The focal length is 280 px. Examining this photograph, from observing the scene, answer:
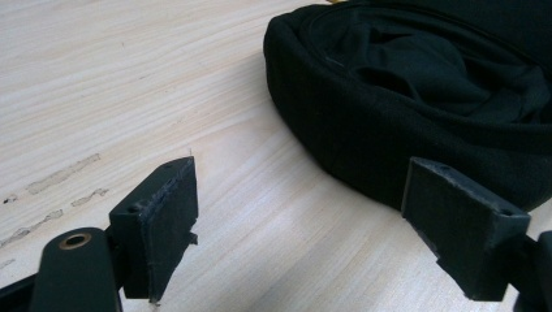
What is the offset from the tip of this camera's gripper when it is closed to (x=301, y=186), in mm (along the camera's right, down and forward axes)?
(6, 12, 67)

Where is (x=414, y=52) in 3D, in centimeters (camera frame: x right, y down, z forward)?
(10.7, -8.0, 21.7)

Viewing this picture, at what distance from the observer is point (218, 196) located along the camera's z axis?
169 mm

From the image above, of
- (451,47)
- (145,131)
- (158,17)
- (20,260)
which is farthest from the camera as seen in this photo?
(158,17)

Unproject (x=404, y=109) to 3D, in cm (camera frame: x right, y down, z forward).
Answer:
(6.6, -2.4, 14.5)

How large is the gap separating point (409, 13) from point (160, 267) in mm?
287

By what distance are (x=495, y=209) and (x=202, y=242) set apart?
0.130m

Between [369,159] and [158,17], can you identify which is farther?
[158,17]

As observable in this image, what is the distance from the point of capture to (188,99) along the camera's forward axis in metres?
0.219

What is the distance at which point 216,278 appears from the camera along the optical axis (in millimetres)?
141

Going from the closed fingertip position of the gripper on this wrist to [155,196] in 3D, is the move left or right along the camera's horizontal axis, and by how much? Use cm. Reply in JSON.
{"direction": "left", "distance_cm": 4.0}

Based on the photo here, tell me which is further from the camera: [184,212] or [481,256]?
[184,212]

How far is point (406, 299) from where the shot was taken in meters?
0.144

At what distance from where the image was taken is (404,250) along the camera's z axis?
16.1cm

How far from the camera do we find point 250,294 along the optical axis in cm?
13.8

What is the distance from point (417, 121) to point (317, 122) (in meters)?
0.057

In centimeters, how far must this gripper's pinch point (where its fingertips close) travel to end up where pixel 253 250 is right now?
6.2

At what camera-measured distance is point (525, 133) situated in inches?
5.50

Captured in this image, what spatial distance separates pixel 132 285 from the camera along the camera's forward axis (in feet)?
0.226

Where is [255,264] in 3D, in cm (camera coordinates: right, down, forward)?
(-1.1, 5.7, 14.8)

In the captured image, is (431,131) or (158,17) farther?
(158,17)

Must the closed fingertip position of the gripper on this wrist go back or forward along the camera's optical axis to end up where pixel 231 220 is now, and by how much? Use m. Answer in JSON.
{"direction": "forward", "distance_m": 0.048}

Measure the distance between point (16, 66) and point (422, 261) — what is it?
1.050ft

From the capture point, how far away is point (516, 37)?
0.249 metres

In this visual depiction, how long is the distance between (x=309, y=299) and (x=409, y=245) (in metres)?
0.068

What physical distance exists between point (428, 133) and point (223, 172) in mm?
119

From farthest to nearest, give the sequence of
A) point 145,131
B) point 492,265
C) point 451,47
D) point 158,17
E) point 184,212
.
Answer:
point 158,17
point 451,47
point 145,131
point 184,212
point 492,265
